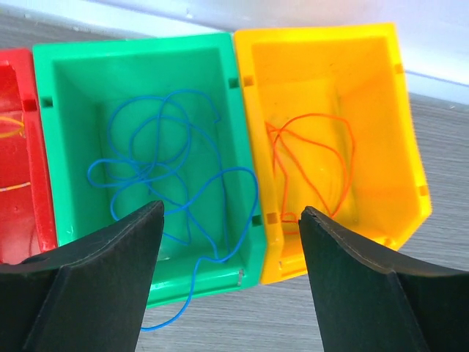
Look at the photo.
For alignment with the yellow bin at pixel (347,154), would you move the gripper left or right? -> Right
How far is it, along the gripper's heading, from the fingertips to the yellow bin at pixel (347,154), in centimeters? Roughly is fine. -> 10 centimetres
